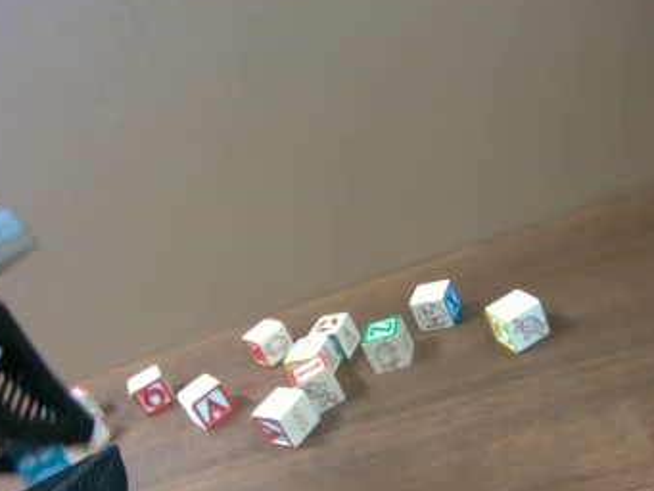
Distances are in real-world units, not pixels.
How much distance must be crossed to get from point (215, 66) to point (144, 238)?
0.20 m

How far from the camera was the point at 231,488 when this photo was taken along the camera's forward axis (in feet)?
1.46

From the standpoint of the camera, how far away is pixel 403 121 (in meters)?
0.59

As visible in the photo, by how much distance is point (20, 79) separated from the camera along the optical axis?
0.62 metres

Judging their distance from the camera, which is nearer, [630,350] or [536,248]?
[630,350]

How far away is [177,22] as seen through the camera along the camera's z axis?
580 millimetres

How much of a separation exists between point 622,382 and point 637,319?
2.56 inches

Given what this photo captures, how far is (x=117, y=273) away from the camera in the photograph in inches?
27.44

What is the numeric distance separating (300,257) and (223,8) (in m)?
0.25

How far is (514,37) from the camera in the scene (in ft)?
1.78

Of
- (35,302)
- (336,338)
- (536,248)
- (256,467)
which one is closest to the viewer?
(256,467)

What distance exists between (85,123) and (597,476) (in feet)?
1.78

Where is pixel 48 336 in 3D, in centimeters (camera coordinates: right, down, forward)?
(-30.3, 10.2, 74.1)

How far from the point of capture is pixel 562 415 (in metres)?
0.36

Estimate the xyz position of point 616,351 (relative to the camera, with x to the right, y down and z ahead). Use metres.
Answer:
(0.190, 0.070, 0.385)

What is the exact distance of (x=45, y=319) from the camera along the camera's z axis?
733 millimetres

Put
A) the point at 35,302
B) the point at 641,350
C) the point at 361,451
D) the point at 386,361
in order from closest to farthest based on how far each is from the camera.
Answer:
the point at 641,350 → the point at 361,451 → the point at 386,361 → the point at 35,302

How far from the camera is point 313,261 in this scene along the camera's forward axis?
66.2 centimetres

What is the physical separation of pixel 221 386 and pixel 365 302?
0.524 ft

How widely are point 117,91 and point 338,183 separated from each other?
0.718ft

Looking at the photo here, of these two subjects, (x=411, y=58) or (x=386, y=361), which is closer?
(x=386, y=361)

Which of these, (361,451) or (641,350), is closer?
(641,350)

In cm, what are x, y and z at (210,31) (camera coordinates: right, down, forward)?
(-10.1, -19.0, 58.0)
